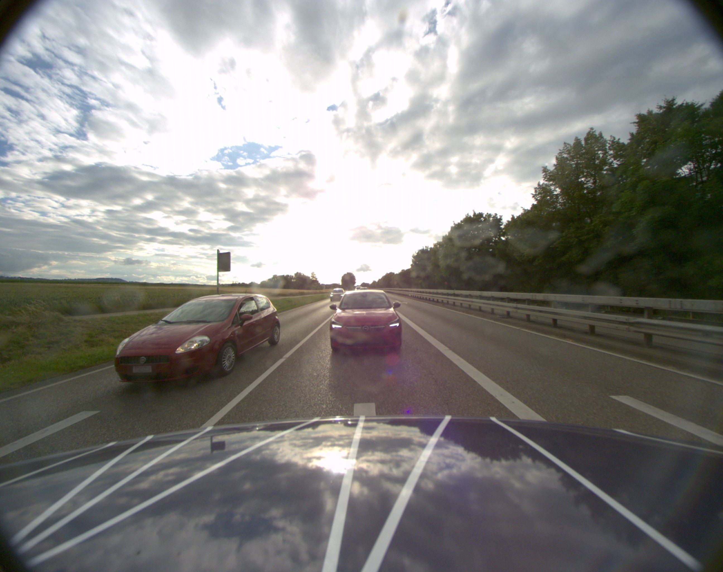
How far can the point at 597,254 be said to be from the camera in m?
17.8

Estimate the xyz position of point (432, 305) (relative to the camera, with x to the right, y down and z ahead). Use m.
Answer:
(5.42, 1.31, 19.72)

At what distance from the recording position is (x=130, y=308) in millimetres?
15539

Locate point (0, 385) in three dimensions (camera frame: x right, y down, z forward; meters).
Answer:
(-6.67, 1.77, 4.68)

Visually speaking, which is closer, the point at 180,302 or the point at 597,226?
the point at 597,226

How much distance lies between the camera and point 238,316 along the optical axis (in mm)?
5891

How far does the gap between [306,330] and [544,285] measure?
2652 cm

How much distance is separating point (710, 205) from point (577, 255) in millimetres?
6572

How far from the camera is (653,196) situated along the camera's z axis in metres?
13.2

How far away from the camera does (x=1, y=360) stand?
261 inches

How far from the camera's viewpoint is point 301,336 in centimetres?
883

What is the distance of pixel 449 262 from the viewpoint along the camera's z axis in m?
43.3

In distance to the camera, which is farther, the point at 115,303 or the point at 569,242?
the point at 569,242

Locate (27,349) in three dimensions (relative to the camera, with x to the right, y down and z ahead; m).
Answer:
(-9.70, 1.75, 7.34)

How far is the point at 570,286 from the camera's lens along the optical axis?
76.1ft

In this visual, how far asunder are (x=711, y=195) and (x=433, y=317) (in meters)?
13.8

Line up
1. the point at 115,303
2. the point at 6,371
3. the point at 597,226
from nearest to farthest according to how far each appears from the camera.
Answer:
1. the point at 6,371
2. the point at 115,303
3. the point at 597,226

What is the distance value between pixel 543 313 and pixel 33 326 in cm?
1657

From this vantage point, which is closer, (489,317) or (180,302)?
(489,317)

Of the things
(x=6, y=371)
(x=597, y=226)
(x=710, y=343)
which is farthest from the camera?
(x=597, y=226)

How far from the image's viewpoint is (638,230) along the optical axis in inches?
536

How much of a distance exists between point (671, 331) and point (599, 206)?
24015 millimetres

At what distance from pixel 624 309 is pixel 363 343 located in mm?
5967
